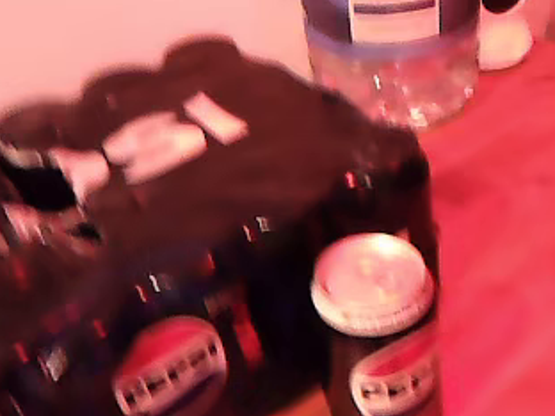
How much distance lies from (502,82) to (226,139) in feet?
1.195

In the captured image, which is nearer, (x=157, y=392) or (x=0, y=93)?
(x=157, y=392)

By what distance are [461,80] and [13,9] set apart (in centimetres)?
36.1

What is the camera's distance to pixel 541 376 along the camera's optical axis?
1.521ft

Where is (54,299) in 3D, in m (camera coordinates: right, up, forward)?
(-0.106, -0.044, 0.398)

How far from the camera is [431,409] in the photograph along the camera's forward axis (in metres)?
0.418

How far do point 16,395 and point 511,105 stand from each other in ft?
1.694

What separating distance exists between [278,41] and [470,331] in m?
0.332

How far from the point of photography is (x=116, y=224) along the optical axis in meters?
0.447

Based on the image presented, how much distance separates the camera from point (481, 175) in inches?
25.26

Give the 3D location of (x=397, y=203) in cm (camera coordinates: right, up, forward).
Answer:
(6.9, 0.3, 46.1)

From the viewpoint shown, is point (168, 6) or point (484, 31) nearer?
point (168, 6)

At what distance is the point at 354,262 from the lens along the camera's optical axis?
1.297 ft

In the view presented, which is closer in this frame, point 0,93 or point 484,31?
point 0,93

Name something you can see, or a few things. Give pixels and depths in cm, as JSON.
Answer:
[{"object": "black shrink-wrapped Pepsi multipack", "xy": [32, 299], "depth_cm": 40.0}]

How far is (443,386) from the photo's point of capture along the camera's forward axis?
1.541 feet

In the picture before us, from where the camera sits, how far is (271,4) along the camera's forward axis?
0.694 metres

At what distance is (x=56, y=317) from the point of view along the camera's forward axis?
386mm
